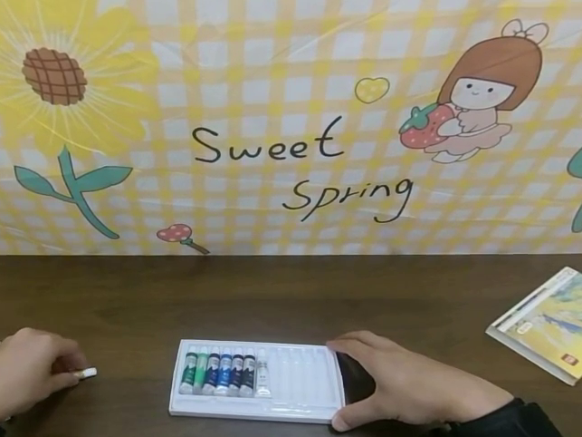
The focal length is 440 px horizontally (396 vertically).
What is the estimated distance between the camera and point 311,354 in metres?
0.504

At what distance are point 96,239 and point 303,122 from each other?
333 mm

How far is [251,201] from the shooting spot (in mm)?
543

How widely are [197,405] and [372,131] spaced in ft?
1.187

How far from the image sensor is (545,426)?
36.3cm

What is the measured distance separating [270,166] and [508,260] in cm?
41.6

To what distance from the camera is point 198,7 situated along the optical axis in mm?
357

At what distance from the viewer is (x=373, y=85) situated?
0.445m

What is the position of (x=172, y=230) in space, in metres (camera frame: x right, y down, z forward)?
(-0.158, 0.018, 0.574)

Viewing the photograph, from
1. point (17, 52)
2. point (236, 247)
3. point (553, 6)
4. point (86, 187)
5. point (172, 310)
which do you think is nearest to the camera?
point (17, 52)

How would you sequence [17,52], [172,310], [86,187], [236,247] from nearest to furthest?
[17,52] → [86,187] → [172,310] → [236,247]

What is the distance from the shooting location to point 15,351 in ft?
1.175

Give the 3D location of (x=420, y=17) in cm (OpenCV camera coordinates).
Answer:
(10.4, -18.5, 41.1)

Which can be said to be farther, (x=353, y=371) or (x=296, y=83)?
(x=353, y=371)

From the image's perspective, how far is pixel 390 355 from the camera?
1.422 ft

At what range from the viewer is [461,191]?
1.933 ft

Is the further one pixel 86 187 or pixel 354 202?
pixel 354 202

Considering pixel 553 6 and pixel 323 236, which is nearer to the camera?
pixel 553 6

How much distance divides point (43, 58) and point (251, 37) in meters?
0.181

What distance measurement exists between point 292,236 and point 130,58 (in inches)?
13.25

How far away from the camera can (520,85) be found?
19.18 inches

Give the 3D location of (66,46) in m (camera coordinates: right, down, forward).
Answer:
(-0.190, -0.163, 0.362)

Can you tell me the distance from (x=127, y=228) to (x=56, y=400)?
0.247 metres
